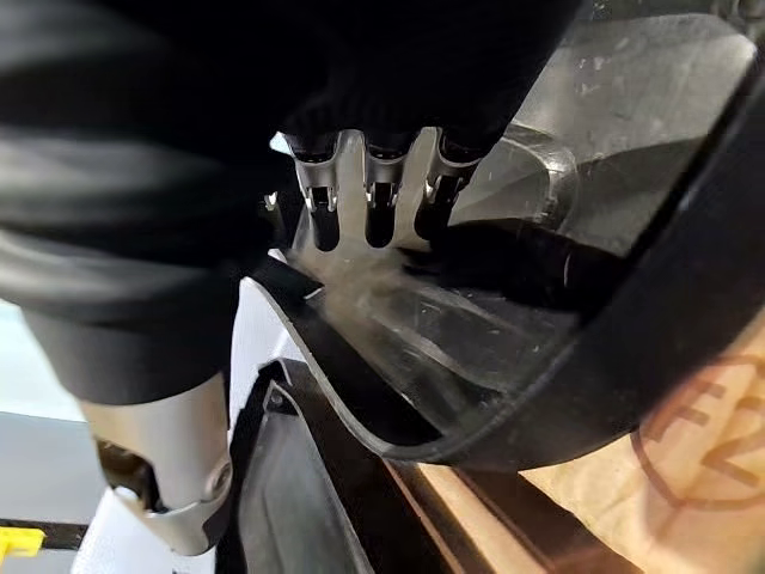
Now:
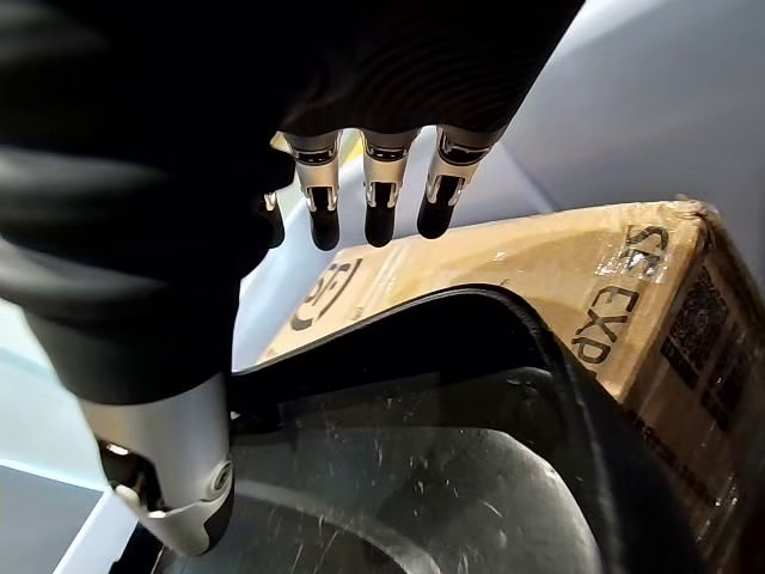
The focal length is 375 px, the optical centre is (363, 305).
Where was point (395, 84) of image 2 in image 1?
on the gripper
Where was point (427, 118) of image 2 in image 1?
on the gripper
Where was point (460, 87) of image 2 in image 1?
on the gripper
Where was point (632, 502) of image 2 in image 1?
on the gripper
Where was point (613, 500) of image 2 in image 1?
on the gripper
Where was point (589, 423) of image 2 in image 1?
on the gripper
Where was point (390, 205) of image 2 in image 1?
on the gripper
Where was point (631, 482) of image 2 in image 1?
on the gripper
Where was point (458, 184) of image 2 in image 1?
on the gripper
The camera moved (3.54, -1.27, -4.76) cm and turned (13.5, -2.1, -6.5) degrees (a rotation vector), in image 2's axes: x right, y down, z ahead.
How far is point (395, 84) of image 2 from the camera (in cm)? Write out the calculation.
Match in image 1: it moves with the camera, so can't triangulate
Depth by eye ~ 7.1 cm
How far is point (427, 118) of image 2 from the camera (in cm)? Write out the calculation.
Match in image 1: it moves with the camera, so can't triangulate
Depth by eye ~ 8.7 cm
